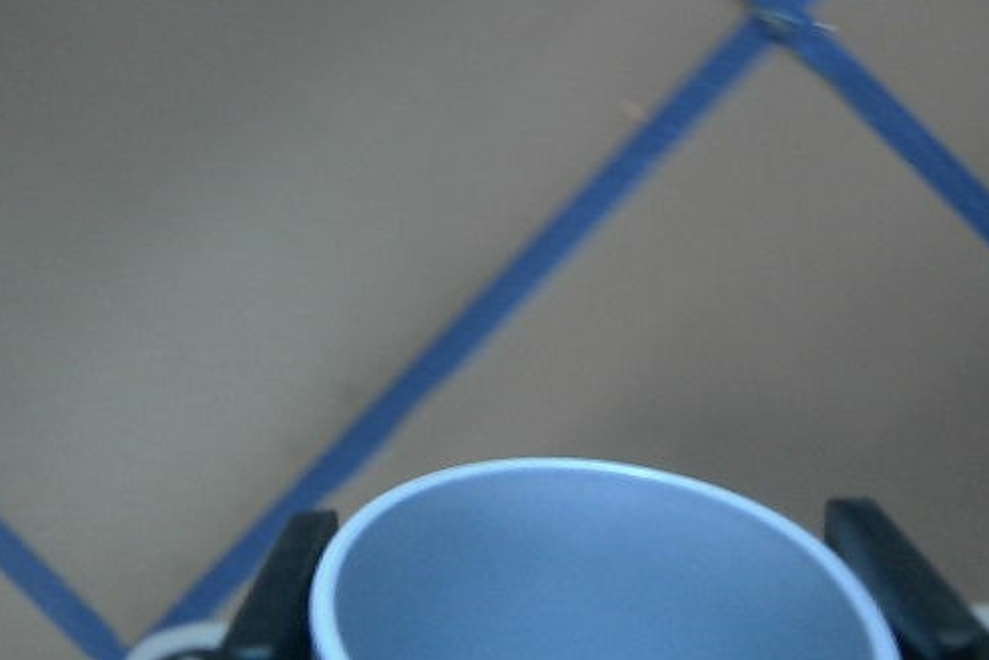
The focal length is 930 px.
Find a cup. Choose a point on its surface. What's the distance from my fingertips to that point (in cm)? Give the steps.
Where the fingertips would meet: at (577, 537), depth ~ 16.0 cm
Cup: at (506, 568), depth ~ 17.1 cm
Ahead = object depth - fingertip depth = 17.1 - 16.0 = 1.1 cm
Right of the fingertips ~ -1.2 cm
Down from the fingertips ~ 1.0 cm
Total distance = sqrt(ahead**2 + right**2 + down**2) = sqrt(1.1**2 + (-1.2)**2 + 1.0**2) = 1.9 cm
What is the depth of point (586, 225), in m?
0.243
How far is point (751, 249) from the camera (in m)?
0.244
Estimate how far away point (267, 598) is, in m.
0.121
